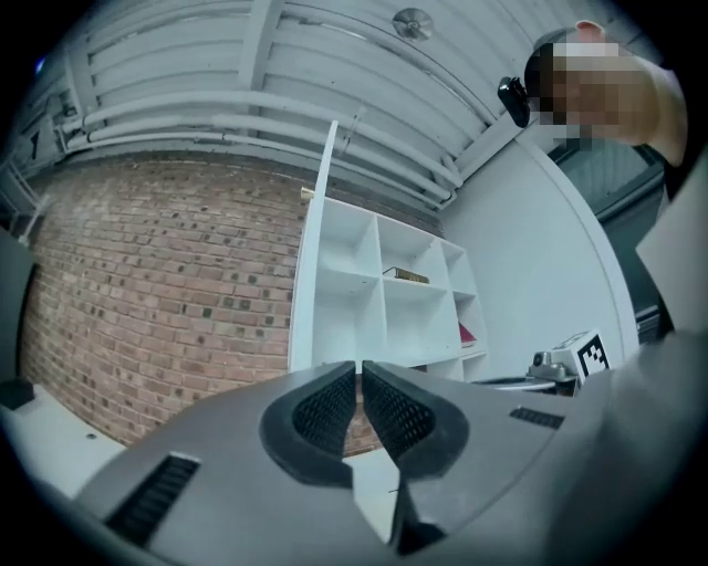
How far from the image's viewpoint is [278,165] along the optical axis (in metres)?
1.000

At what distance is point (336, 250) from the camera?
853mm

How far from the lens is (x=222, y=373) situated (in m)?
0.515

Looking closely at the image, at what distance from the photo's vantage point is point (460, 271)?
100.0 centimetres

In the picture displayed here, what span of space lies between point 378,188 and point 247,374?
1.565 metres

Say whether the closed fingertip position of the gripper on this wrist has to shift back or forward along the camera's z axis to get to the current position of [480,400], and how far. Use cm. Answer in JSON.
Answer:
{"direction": "back", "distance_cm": 6.3}

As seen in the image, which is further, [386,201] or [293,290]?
[386,201]

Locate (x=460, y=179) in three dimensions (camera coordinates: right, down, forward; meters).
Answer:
(0.868, -0.861, 1.146)

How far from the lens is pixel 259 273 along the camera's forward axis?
720mm

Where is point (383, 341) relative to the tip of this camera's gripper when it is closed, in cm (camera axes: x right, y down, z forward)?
(7.9, 14.5, 42.7)

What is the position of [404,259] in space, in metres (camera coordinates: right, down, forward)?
(0.298, -0.144, 1.033)

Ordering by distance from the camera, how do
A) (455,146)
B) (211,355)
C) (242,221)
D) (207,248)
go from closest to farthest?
(211,355) → (207,248) → (242,221) → (455,146)

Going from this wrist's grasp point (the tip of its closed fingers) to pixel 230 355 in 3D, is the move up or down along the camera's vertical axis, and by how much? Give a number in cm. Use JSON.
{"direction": "down", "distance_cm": 24.7}

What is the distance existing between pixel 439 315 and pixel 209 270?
44.65 inches

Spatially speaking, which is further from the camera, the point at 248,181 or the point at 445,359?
the point at 248,181

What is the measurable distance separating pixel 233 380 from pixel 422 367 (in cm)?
96.1

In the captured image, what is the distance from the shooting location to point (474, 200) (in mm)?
1232

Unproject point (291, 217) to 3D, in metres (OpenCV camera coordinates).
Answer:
(-0.381, -0.376, 0.898)

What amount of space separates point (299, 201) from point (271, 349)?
855mm

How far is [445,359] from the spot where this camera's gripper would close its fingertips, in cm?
67.6

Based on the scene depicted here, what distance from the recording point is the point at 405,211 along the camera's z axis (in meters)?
1.408

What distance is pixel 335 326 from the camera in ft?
2.334

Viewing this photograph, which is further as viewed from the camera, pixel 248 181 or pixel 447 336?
pixel 248 181

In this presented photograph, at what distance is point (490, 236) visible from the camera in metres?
1.089

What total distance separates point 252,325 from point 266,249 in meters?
0.377

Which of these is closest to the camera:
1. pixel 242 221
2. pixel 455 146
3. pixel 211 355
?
pixel 211 355

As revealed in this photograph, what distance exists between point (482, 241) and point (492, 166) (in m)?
0.714
